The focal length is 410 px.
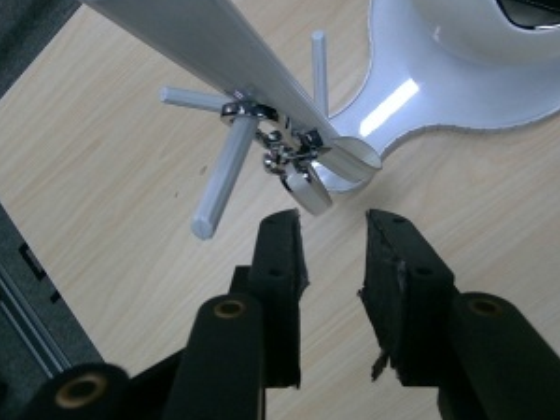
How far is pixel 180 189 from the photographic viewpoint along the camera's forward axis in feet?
1.168

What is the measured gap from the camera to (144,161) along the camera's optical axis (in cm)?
36.7

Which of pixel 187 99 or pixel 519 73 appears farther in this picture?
pixel 519 73

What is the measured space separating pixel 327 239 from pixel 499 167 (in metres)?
0.136

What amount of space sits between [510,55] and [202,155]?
9.37 inches

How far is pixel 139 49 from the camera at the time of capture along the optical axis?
371mm

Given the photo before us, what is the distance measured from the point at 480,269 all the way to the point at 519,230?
3.9 cm

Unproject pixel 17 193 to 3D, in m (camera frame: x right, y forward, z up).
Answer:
(-0.255, 0.407, 0.016)

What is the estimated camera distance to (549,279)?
0.272 metres

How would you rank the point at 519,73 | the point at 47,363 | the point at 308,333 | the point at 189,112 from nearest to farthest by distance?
the point at 519,73 < the point at 308,333 < the point at 189,112 < the point at 47,363

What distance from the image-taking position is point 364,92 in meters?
0.299

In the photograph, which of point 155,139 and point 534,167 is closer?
point 534,167

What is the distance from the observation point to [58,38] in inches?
15.63

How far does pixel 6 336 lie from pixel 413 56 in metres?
1.371

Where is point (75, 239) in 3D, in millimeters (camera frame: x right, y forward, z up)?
(-190, 386, -28)

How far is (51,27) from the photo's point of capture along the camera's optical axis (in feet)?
4.038

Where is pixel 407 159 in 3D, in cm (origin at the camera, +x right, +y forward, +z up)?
(9.7, 30.2, 3.8)

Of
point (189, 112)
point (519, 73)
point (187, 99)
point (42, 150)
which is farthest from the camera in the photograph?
point (42, 150)

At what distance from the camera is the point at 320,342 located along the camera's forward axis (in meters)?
0.318

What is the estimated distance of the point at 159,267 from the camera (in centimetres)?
36.0

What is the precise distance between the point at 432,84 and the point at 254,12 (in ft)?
0.519

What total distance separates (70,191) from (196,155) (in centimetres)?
13.4

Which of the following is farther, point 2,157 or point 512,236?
point 2,157
